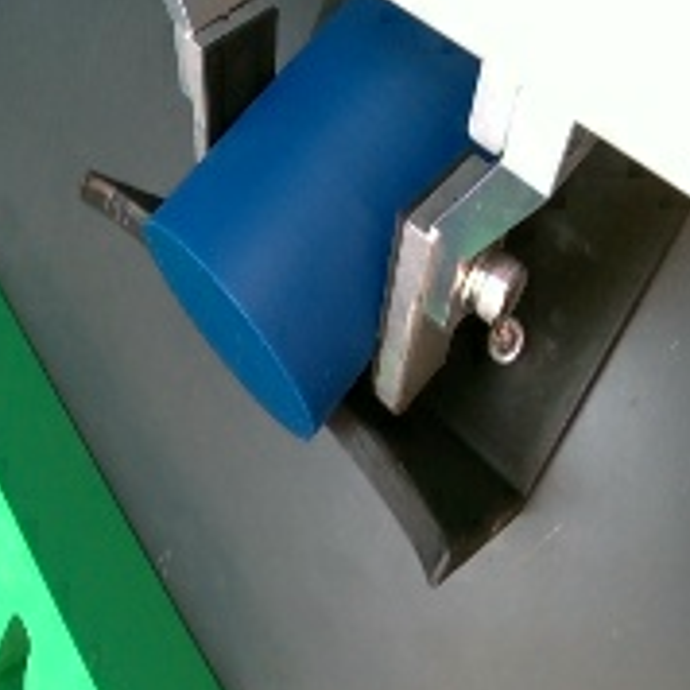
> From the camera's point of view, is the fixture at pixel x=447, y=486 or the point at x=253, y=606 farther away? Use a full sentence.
Between the fixture at pixel x=447, y=486 and the point at x=253, y=606, the one that lies farther from the camera is the point at x=253, y=606.
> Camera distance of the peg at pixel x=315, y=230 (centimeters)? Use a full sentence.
The z-distance from the camera to the peg at pixel x=315, y=230 is 12 cm.
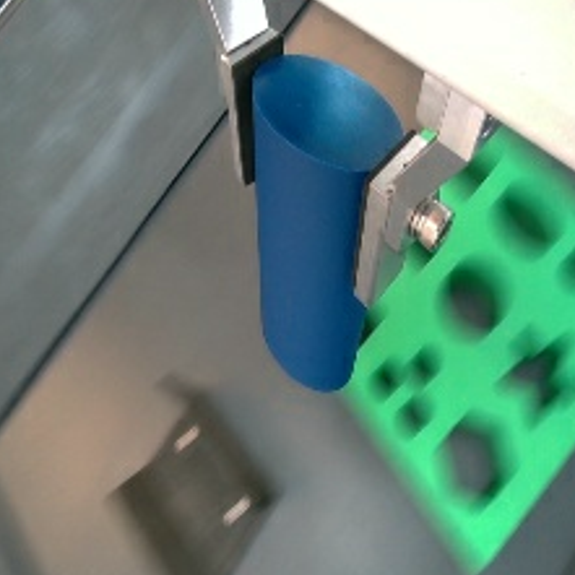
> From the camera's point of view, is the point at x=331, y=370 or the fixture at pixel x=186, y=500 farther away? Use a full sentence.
Between the point at x=331, y=370 and the fixture at pixel x=186, y=500, the one that lies farther from the camera is the fixture at pixel x=186, y=500.
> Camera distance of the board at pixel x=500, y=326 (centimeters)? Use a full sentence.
The z-distance from the camera to the board at pixel x=500, y=326 is 34 cm.
